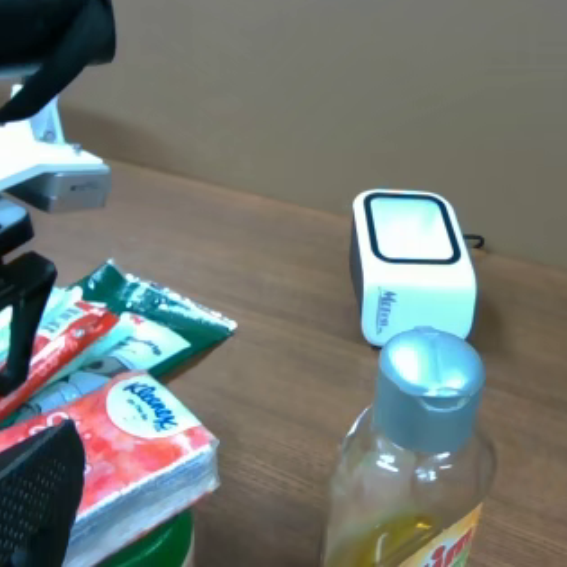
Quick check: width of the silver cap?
2.9 cm
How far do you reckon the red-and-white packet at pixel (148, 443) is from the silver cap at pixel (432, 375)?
10.3 cm
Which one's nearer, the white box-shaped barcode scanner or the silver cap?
the silver cap
